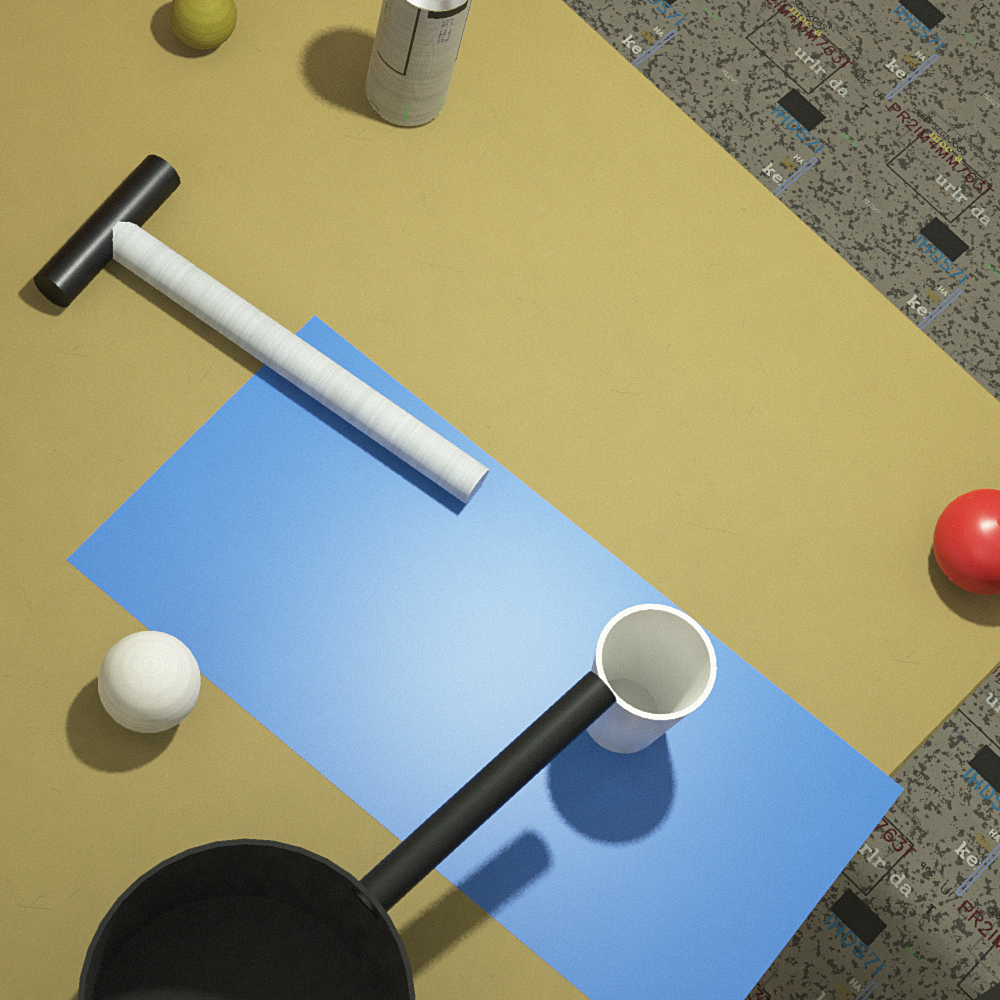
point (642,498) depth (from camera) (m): 1.49
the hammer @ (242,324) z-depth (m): 1.46
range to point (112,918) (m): 1.24
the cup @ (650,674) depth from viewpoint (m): 1.42
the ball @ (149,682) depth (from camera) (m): 1.33
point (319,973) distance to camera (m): 1.33
